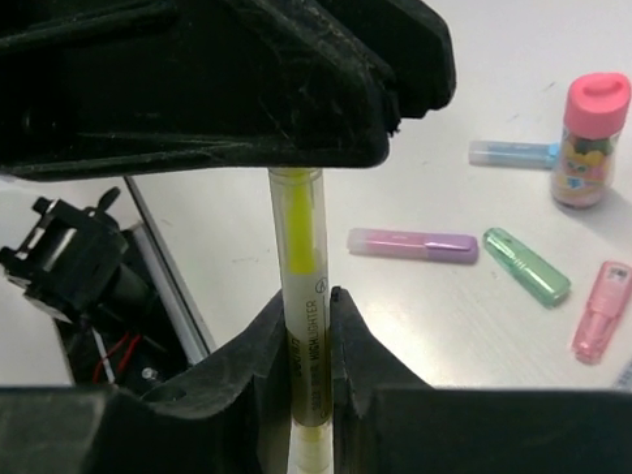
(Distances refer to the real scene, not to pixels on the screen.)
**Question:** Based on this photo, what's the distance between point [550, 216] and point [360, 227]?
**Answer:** About 174 mm.

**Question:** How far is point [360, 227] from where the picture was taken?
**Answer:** Its depth is about 500 mm.

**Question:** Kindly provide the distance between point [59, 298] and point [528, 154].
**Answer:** That's roughly 426 mm.

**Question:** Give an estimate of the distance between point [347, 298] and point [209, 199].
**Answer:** ~466 mm

